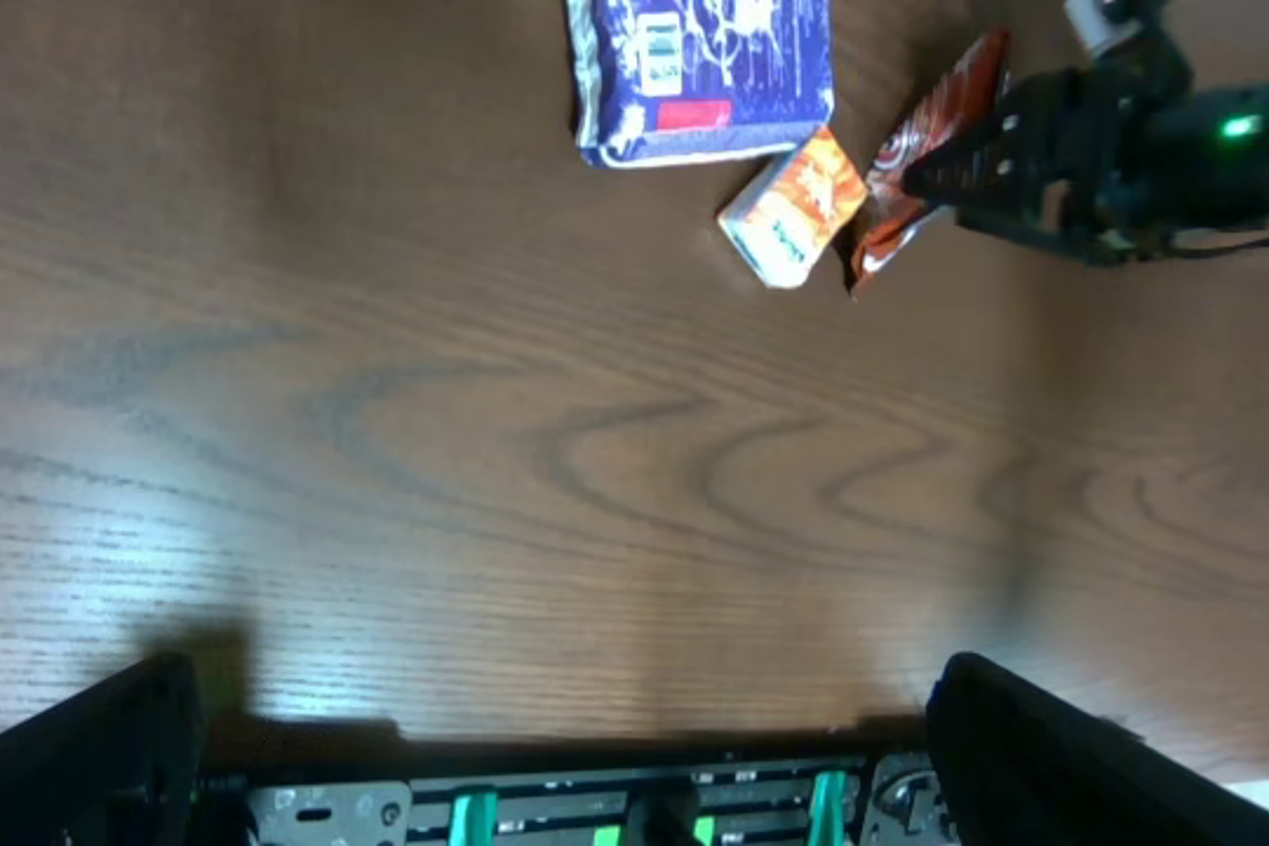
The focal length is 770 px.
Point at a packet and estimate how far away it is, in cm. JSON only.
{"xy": [706, 71], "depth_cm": 34.7}
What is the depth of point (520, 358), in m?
0.387
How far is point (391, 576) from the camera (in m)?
0.374
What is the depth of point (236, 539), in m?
0.343
